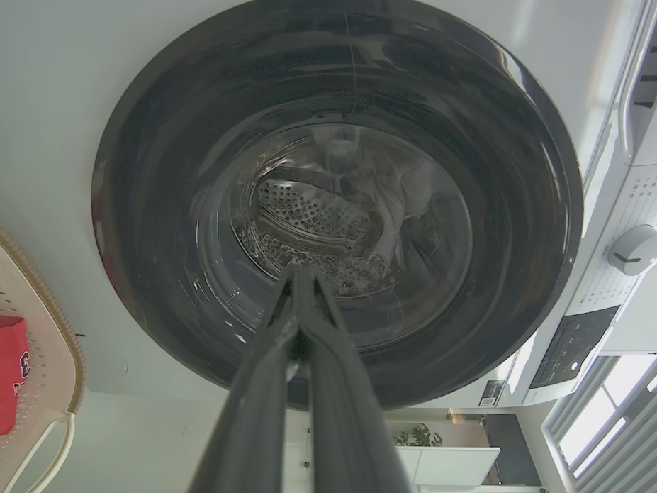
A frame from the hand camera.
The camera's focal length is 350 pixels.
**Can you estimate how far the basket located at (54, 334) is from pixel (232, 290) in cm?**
21.4 centimetres

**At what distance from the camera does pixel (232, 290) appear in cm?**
42.9 centimetres

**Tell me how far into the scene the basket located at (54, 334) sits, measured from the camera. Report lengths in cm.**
37.1 centimetres

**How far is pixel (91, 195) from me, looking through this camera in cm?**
30.6 centimetres

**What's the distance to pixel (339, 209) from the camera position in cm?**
38.5 centimetres

